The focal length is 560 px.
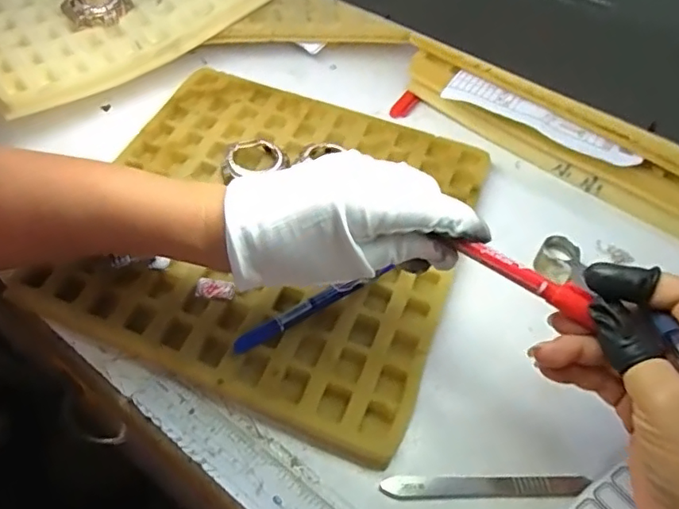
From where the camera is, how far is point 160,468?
1.497ft

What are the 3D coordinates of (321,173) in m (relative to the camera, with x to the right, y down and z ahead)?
(-0.010, -0.040, 0.280)

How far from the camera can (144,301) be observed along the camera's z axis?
1.120 feet

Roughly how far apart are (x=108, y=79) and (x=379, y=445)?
345 millimetres

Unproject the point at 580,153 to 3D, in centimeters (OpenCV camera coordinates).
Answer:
(17.5, -7.4, 43.8)

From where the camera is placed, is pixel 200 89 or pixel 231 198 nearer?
pixel 231 198

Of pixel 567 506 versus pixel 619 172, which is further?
pixel 619 172

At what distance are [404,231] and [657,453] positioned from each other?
13.8 centimetres

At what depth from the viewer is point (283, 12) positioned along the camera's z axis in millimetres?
507

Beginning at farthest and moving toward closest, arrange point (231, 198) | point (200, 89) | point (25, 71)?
point (200, 89) → point (25, 71) → point (231, 198)

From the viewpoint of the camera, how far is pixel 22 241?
28.1 cm

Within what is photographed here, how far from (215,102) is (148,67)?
6.3cm

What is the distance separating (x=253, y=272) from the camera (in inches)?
11.08

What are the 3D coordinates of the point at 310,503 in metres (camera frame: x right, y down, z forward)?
(-0.016, 0.133, 0.299)

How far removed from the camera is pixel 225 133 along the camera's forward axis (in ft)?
1.437

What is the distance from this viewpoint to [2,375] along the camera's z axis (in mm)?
696

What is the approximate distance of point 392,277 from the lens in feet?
1.234

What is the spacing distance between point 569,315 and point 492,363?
8.2 centimetres

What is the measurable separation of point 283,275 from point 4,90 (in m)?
0.280

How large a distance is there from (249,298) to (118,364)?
0.297ft

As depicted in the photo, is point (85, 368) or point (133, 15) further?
point (133, 15)

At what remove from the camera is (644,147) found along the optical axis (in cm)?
42.0

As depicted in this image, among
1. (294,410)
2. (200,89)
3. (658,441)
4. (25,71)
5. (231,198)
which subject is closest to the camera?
(658,441)
